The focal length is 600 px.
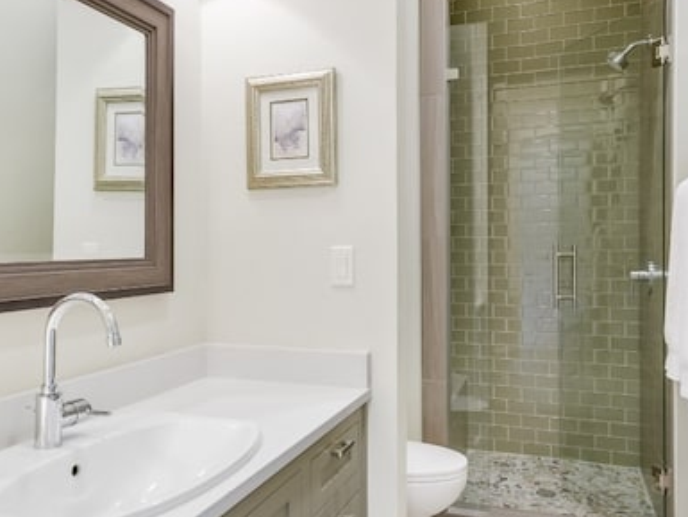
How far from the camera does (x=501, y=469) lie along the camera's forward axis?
306 cm

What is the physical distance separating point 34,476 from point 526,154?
2666 millimetres

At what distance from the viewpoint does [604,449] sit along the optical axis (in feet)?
10.3

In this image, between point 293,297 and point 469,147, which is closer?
point 293,297

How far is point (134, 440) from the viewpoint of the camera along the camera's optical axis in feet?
4.04

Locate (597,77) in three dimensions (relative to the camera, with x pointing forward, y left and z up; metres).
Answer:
(3.00, -1.26, 0.90)

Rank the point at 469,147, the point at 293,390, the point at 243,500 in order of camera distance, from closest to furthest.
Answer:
the point at 243,500
the point at 293,390
the point at 469,147

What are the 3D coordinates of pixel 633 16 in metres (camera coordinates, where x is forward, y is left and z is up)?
(3.02, -1.45, 1.21)

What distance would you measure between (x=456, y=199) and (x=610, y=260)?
870mm

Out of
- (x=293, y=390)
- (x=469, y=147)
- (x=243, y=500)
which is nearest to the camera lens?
(x=243, y=500)

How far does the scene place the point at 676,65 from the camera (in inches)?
86.9

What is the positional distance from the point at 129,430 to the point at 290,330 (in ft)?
2.04

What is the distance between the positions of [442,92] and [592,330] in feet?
4.89

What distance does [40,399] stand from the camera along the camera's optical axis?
3.67ft

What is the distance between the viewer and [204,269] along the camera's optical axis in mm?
1843

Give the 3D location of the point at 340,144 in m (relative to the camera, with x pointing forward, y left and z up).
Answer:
(1.71, 0.01, 0.33)

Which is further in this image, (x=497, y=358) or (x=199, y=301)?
(x=497, y=358)

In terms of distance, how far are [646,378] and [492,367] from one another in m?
0.72

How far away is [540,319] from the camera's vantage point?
10.3 feet

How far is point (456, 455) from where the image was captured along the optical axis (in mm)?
2237

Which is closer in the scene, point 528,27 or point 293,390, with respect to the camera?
point 293,390

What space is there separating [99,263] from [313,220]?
0.60 m

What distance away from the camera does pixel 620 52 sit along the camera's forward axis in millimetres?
2894
